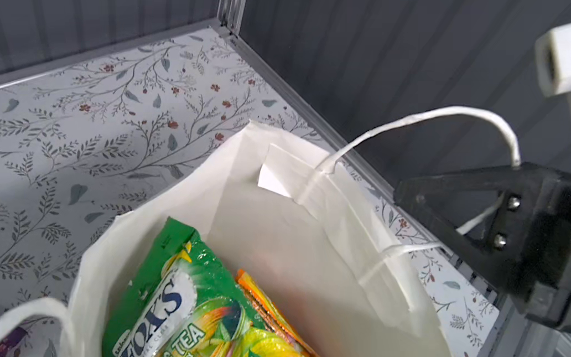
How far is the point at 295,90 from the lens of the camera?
0.797 metres

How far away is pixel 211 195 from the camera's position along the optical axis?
0.289 metres

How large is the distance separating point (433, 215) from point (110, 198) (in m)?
0.407

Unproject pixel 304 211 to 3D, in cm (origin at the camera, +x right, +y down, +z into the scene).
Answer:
(1.4, 2.5, 29.1)

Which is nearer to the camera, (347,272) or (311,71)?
(347,272)

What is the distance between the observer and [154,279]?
10.30 inches

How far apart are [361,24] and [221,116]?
10.73 inches

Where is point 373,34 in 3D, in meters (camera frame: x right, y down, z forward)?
(0.143, -0.220, 0.621)

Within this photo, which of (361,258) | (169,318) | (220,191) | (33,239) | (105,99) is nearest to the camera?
(169,318)

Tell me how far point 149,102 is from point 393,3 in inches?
16.05

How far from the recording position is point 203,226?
1.018 ft

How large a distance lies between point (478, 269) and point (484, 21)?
0.406 meters

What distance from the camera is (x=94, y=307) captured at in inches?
8.80

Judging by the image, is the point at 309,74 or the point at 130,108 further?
the point at 309,74

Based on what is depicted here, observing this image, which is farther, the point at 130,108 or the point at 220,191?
the point at 130,108

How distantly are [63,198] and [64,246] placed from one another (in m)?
0.063

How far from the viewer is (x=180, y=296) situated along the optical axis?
248 mm

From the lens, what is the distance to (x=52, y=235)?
0.433m

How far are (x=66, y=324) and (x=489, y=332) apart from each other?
1.861 ft

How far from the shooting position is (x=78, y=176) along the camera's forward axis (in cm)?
48.6

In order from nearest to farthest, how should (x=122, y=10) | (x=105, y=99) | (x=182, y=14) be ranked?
(x=105, y=99), (x=122, y=10), (x=182, y=14)

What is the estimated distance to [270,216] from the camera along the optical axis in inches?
11.94

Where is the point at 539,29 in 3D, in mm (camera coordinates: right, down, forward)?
(310, -170, 469)
